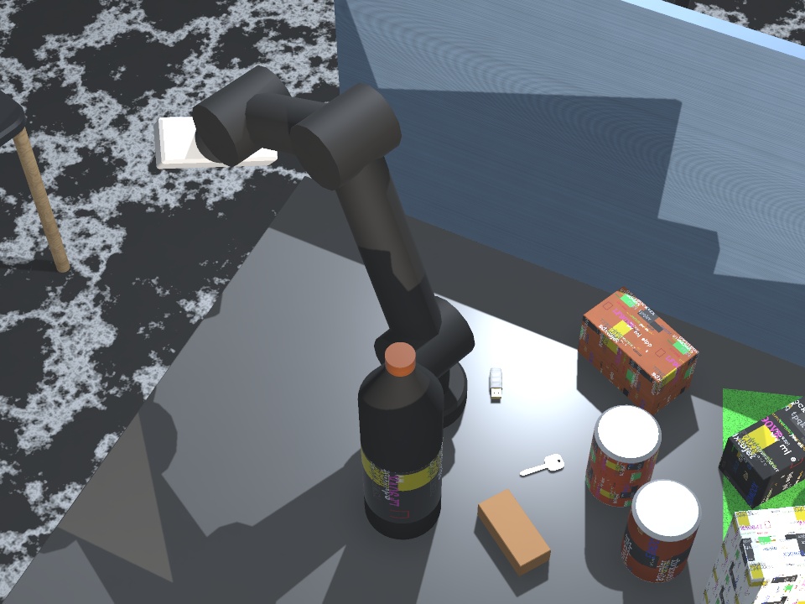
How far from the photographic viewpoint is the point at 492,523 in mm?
1607

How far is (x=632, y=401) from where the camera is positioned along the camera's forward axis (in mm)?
1727

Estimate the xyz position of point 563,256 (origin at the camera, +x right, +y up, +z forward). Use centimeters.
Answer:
(22.7, 6.4, 202.2)

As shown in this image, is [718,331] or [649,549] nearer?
[649,549]

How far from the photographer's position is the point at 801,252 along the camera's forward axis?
5.883 ft

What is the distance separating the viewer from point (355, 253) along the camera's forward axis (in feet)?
6.12

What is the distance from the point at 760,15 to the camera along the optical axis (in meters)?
3.45

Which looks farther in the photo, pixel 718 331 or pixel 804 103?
pixel 718 331

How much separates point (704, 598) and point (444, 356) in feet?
1.27

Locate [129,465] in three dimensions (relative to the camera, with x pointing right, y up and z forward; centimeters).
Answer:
(-32.0, -19.1, 168.4)

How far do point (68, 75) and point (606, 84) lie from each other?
6.354 feet

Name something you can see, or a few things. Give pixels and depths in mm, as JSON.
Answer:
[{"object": "block", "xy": [513, 532], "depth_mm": 1600}, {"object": "box", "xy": [636, 351], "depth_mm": 1678}]

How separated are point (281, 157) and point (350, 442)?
1589mm

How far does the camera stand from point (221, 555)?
5.300 ft

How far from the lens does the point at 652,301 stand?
2.01 m

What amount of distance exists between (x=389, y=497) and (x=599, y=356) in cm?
34.5

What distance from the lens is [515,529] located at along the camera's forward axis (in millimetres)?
1602
